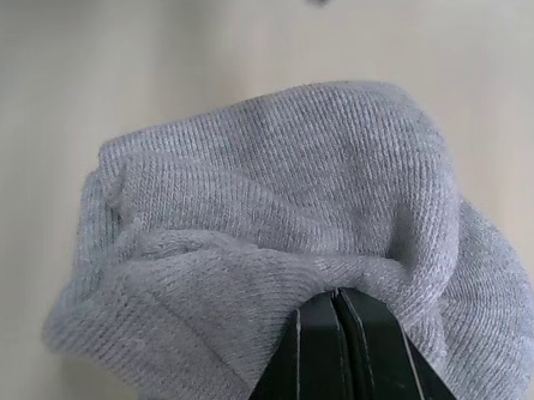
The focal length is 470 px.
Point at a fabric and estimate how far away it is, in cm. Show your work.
Location: (226, 216)
Edge pixels: (77, 243), (524, 272)
Size in pixels = √((524 − 77)² + (272 − 243)²) = 448 px
Actual size ≈ 10.6 cm
Depth = focal length × actual size ÷ size in pixels = 470 × 10.6 ÷ 448 = 11.1 cm
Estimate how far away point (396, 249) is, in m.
0.102
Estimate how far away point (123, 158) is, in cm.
11.7
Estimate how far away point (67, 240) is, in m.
0.125
